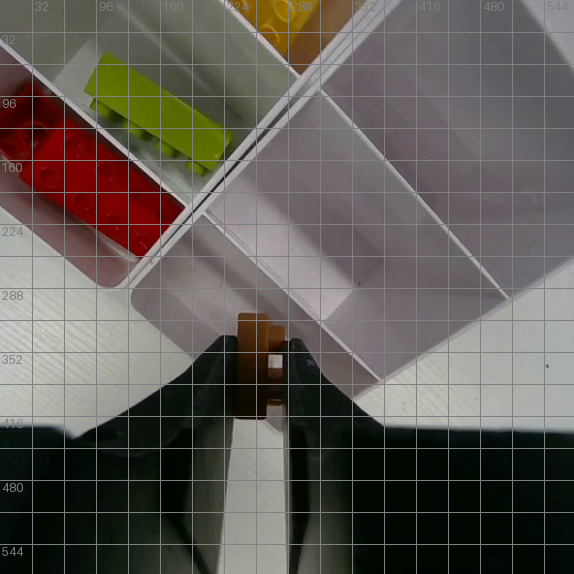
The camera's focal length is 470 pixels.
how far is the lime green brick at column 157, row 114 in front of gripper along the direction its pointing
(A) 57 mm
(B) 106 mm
(B)
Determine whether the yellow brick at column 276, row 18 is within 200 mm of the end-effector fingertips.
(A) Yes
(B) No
(A)
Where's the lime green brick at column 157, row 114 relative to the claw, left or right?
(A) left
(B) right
(A)
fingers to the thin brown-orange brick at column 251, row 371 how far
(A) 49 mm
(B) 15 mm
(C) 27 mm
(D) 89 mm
(B)
